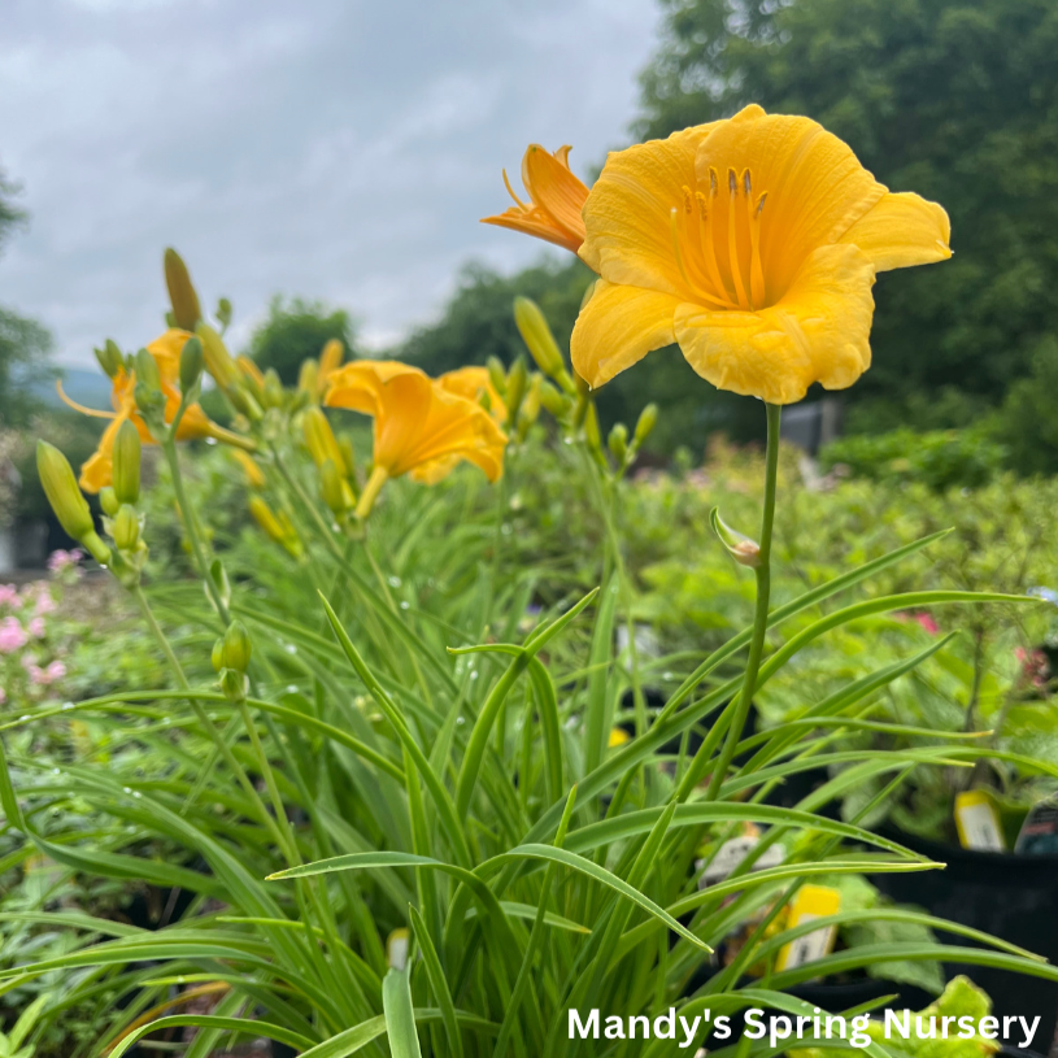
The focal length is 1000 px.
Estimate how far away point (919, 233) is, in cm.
20.3
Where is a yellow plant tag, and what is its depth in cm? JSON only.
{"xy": [804, 914], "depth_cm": 32.9}
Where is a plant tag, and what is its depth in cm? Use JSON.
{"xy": [736, 858], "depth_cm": 33.9}
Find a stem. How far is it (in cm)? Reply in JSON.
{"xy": [760, 610], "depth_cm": 20.4}
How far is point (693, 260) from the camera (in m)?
0.22
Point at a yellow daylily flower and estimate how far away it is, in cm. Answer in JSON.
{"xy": [745, 256], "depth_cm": 21.7}
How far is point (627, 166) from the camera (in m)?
0.21
